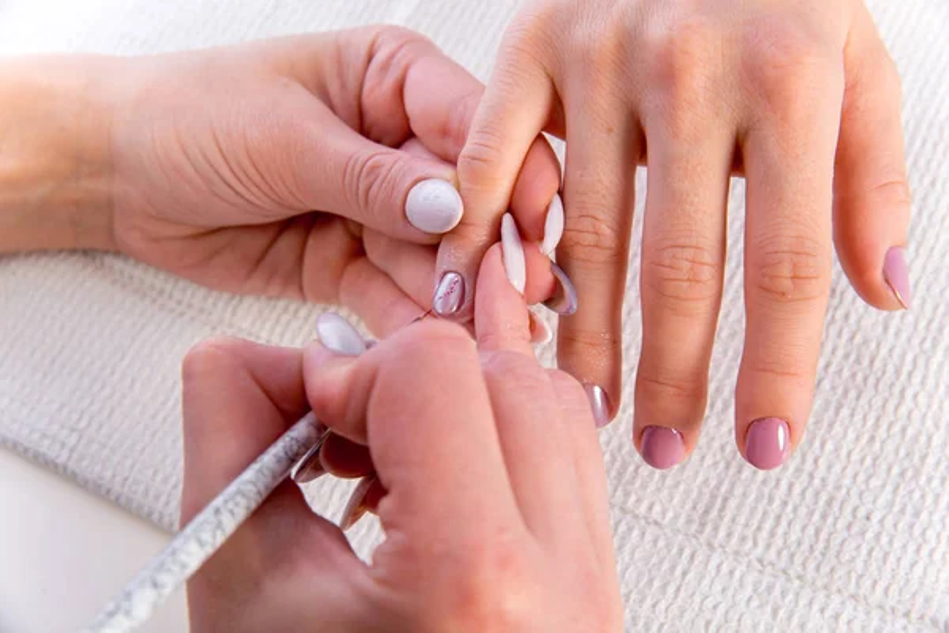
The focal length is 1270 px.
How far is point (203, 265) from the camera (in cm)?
32.3
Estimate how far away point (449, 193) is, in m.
0.263
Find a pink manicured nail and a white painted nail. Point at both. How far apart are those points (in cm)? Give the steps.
Pink manicured nail: pixel (897, 274), depth ≈ 26.9 cm
White painted nail: pixel (513, 253), depth ≈ 26.1 cm
Offset across the image ≈ 8.2 cm
Depth offset = 26.9 - 26.1 = 0.8 cm
Distance = sqrt(offset across the image^2 + depth offset^2) = sqrt(8.2^2 + 0.8^2) = 8.2 cm
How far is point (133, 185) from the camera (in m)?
0.315
